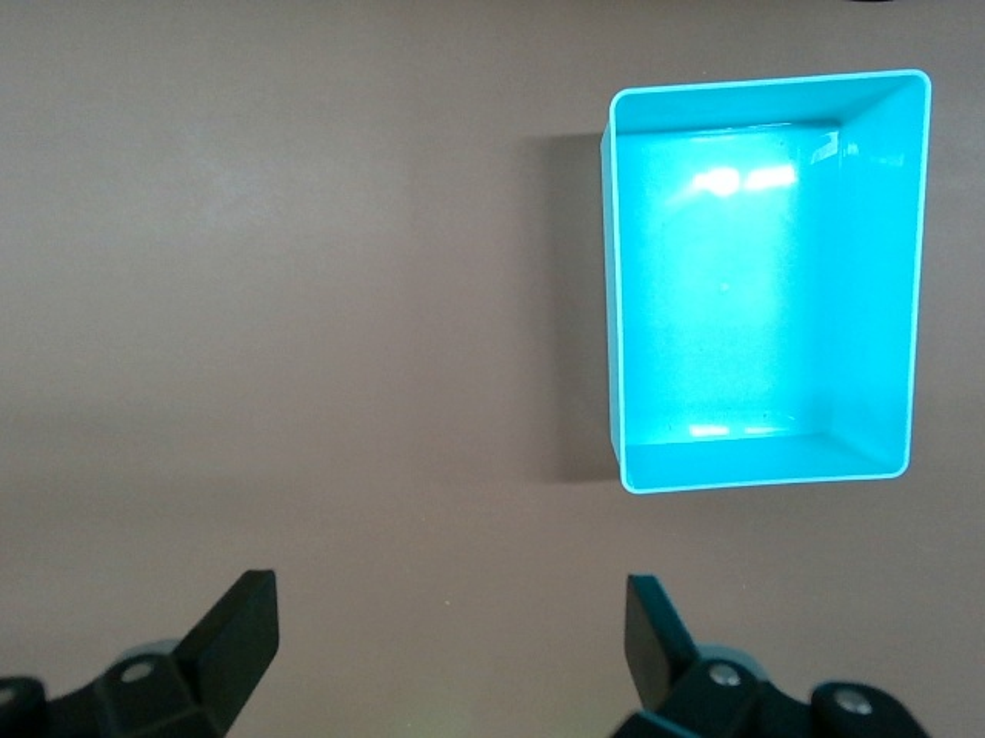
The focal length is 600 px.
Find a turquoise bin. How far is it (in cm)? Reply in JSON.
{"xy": [764, 199], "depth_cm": 55.9}
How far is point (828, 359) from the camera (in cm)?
58.5
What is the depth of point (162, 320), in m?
0.58
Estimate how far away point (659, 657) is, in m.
0.12
